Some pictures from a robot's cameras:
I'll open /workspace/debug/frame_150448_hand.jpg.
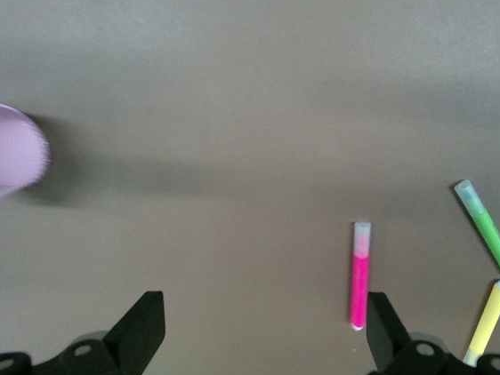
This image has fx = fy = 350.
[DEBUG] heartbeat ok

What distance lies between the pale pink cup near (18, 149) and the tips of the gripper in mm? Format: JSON {"answer_mm": 275}
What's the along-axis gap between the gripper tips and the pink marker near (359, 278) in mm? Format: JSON {"answer_mm": 197}
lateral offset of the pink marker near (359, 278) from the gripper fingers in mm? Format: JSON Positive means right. {"right_mm": 87}
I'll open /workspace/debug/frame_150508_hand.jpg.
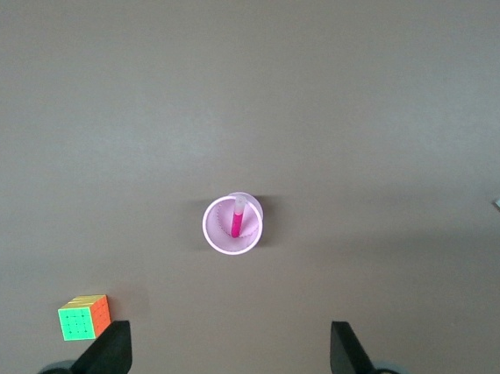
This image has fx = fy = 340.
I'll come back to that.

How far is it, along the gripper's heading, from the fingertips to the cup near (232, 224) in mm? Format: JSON {"answer_mm": 405}
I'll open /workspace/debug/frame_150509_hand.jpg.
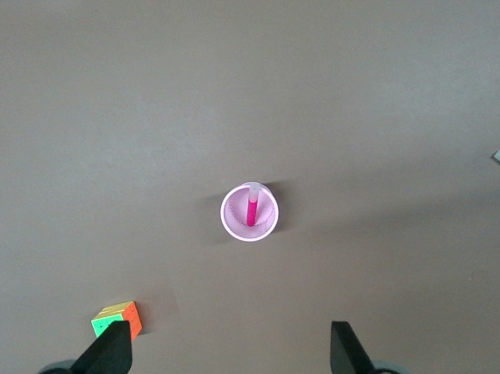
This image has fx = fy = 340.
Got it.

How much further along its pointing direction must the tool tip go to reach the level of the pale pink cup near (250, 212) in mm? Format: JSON {"answer_mm": 425}
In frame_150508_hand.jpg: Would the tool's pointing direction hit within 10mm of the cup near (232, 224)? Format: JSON {"answer": false}
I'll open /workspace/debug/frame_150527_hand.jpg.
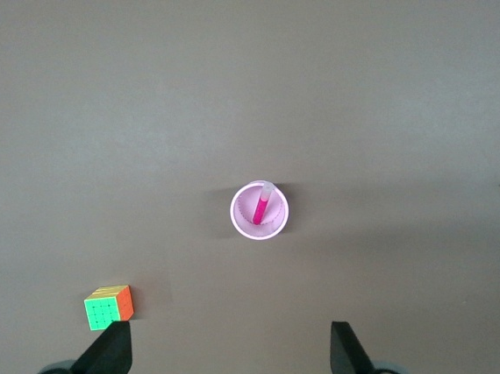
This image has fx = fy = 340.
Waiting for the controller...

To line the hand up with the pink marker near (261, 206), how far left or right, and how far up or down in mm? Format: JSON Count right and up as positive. {"right_mm": 24, "up_mm": 39}
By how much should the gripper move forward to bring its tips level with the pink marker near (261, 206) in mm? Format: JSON {"answer_mm": 412}
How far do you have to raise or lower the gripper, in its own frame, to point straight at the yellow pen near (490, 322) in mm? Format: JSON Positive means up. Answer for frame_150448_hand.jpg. {"up_mm": -113}
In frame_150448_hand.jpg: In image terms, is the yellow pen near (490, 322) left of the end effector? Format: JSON {"answer": false}
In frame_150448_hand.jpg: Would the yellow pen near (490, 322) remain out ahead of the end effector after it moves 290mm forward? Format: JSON {"answer": false}
